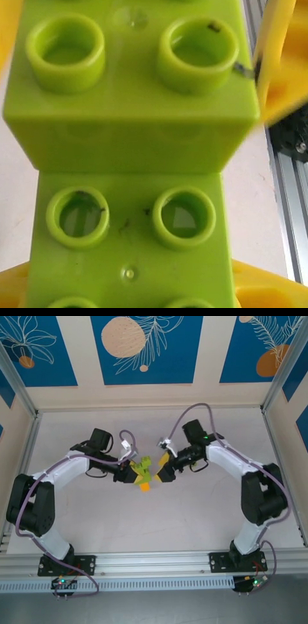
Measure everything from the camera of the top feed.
In the depth comparison of the spot at column 6, row 181 and the spot at column 11, row 303, the closer one is the spot at column 11, row 303.
Along the camera's viewing axis, the green brick at column 128, row 259 is 5.2 cm out.
The spot at column 150, row 210 lies at a distance from the green brick at column 128, row 259 of about 0.8 cm.
Of the pair the spot at column 282, row 187 and the spot at column 234, row 207, the one farther out is the spot at column 282, row 187.
In camera coordinates, the spot at column 116, row 215 has a depth of 5.5 cm.
